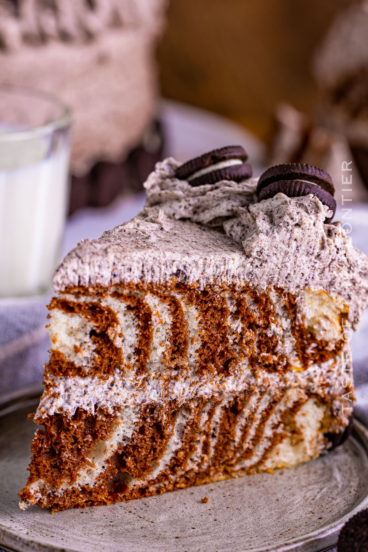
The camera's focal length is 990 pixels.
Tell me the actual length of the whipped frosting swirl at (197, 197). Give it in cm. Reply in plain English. I make the whipped frosting swirl at (197, 197) about 4.1 cm.
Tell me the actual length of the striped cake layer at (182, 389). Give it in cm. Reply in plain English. I make the striped cake layer at (182, 389) about 11.2 cm.
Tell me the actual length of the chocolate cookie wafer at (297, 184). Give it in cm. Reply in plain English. I make the chocolate cookie wafer at (297, 184) about 2.7 cm.
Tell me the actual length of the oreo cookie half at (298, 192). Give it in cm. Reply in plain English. I make the oreo cookie half at (298, 192) about 2.6 cm.
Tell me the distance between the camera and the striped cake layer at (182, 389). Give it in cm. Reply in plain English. Estimated at 35.4 cm.
